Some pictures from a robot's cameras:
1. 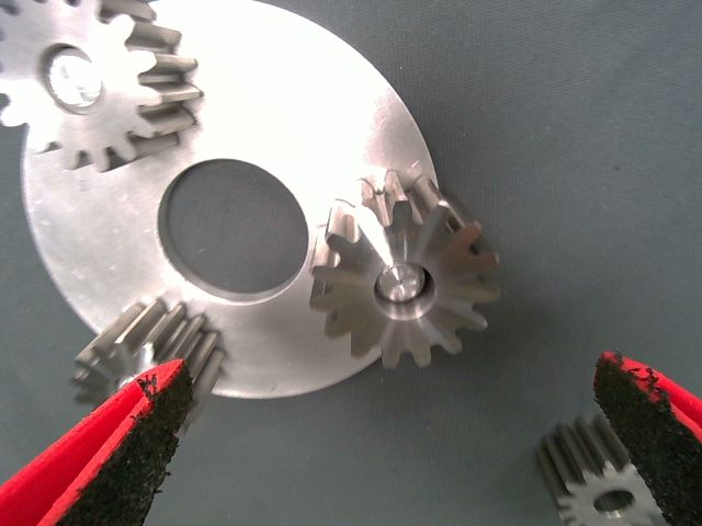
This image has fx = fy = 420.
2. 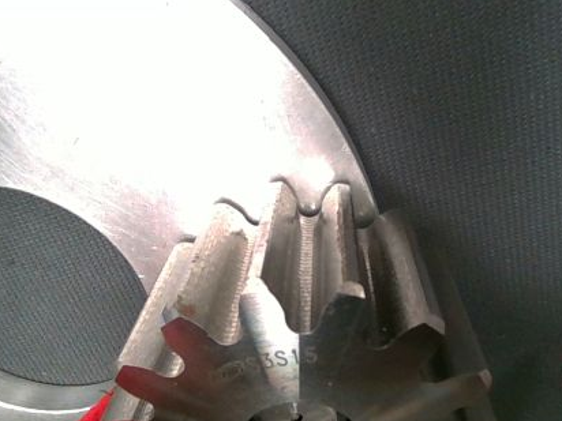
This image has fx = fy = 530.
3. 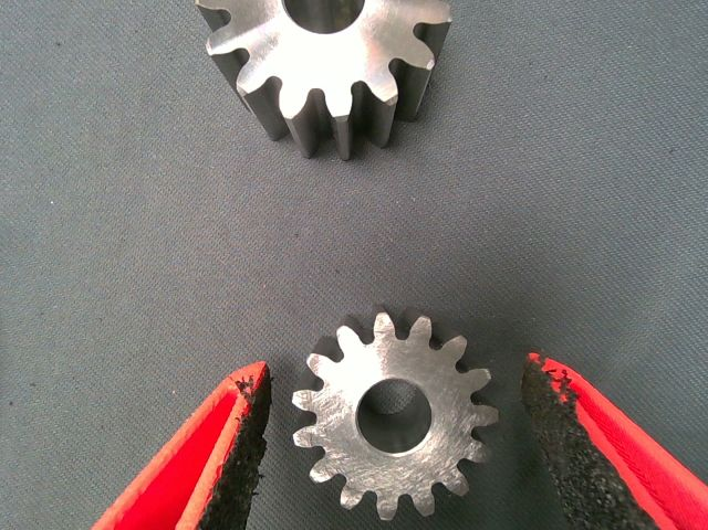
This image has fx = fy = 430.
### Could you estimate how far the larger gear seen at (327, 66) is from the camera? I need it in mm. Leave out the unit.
75

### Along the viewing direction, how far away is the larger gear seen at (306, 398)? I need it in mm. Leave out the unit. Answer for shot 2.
65

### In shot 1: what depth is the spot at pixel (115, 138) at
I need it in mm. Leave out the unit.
103

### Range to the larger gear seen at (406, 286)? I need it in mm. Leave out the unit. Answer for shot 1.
113

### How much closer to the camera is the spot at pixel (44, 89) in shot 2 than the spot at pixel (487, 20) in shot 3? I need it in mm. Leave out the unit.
24

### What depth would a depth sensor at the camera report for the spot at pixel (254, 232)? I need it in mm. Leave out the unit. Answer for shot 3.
104

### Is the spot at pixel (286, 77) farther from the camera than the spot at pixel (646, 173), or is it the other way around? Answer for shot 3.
spot at pixel (646, 173)

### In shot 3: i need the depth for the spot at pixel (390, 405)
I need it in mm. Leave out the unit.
101

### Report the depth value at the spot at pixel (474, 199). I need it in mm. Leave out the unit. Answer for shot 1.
135

